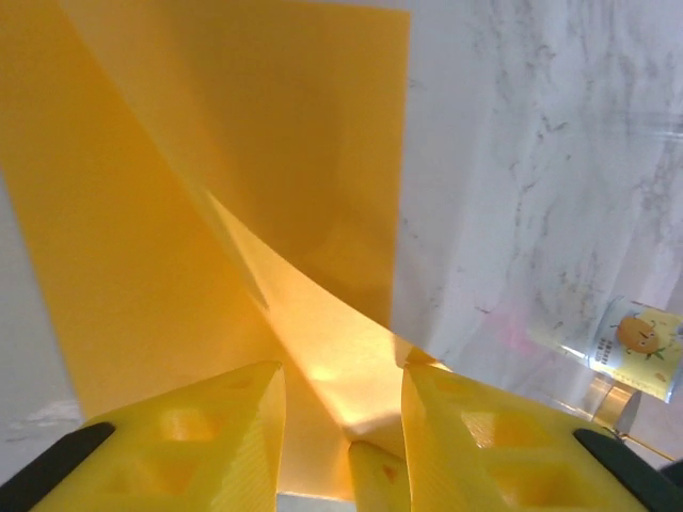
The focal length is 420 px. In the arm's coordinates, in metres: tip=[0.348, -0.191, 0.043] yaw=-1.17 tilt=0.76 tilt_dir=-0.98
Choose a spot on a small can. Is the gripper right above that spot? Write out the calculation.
Small can: pixel (636, 349)
Going straight down, the gripper lands at: (266, 327)
Offset right in the image: about 0.326 m
Offset up in the image: about -0.139 m
Image right, in the arm's axes = (cos(yaw), sin(yaw)) = (cos(-1.17), sin(-1.17)) = (0.390, -0.921)
Image up, in the arm's axes = (-sin(yaw), cos(yaw)) = (0.921, 0.390)
Move = offset right * image right + offset up * image up = 0.326 * (0.390, -0.921) + (-0.139) * (0.921, 0.390) = (-0.001, -0.354) m
Target = tip + move = (0.348, -0.191) + (-0.001, -0.354) = (0.347, -0.545) m
Distance to move = sqrt((-0.001)^2 + (-0.354)^2) = 0.354 m
Lined up (within 0.02 m)? 0.354 >= 0.02, so no
